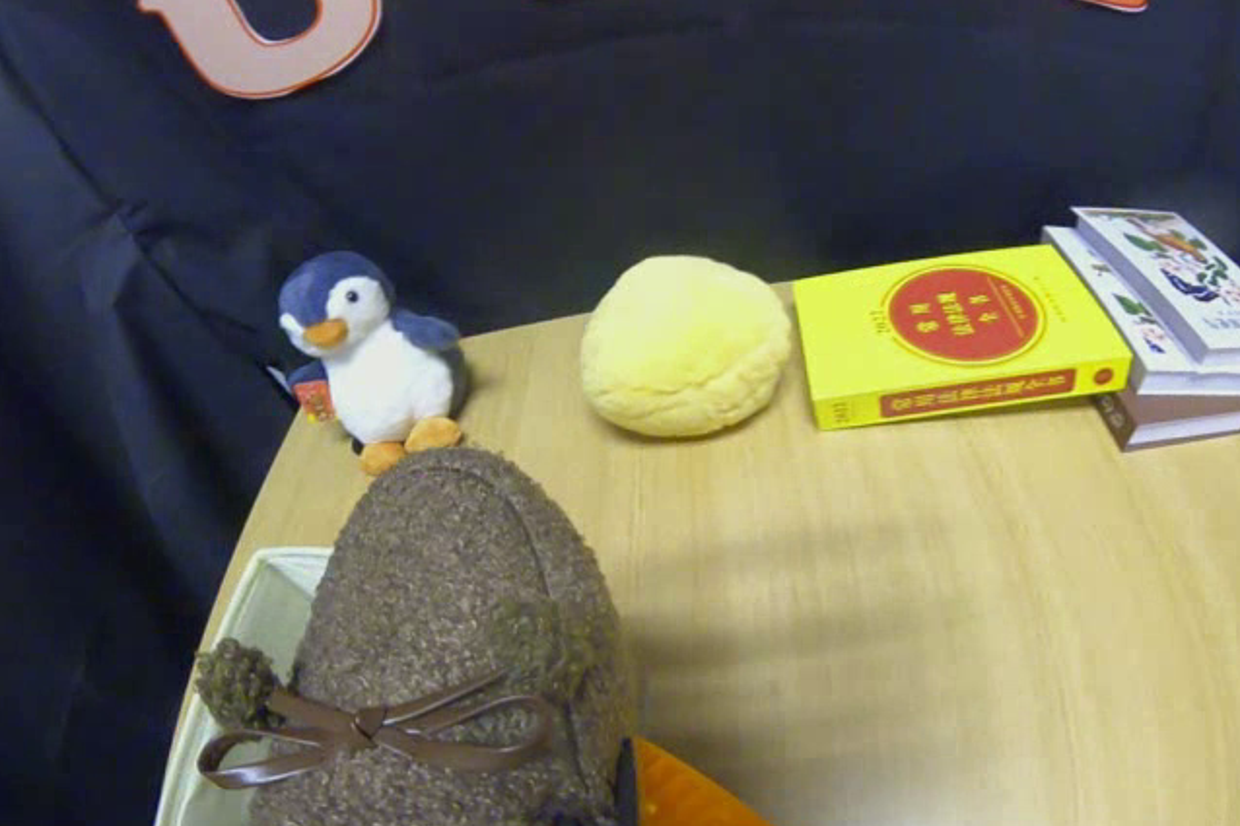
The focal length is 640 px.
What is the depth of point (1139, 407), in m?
0.370
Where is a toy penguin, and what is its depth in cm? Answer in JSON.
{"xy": [372, 358], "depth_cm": 53.6}
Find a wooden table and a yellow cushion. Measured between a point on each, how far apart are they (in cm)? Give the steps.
Wooden table: pixel (994, 620), depth ≈ 35.4 cm
Yellow cushion: pixel (685, 343), depth ≈ 45.0 cm
Gap in the image plane ≈ 29.6 cm
Depth gap = 45.0 - 35.4 = 9.6 cm
Distance = sqrt(gap in the image plane^2 + depth gap^2) = sqrt(29.6^2 + 9.6^2) = 31.1 cm
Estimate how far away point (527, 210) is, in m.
0.663
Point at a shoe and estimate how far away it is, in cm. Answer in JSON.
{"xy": [442, 667], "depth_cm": 12.7}
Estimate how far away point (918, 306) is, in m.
0.484
